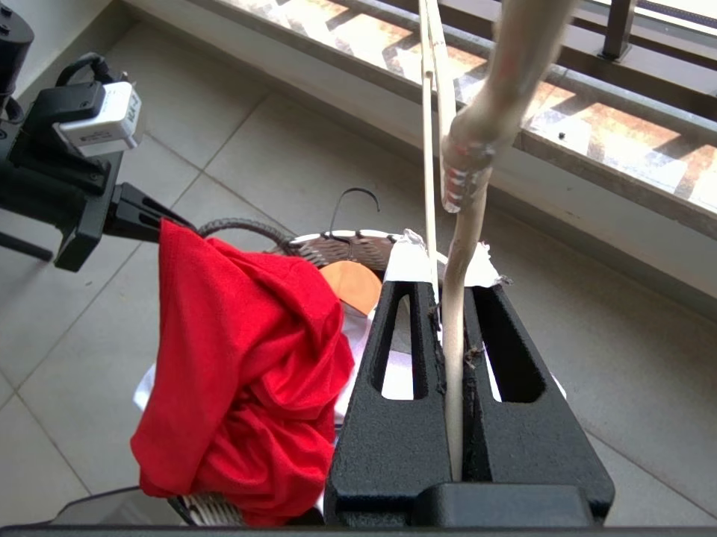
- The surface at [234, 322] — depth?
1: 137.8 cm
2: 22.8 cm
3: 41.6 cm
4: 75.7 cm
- 3
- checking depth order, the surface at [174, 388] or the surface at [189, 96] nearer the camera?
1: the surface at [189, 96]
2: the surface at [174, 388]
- 2
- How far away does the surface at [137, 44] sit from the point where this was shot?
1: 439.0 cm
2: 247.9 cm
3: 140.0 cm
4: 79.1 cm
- 3
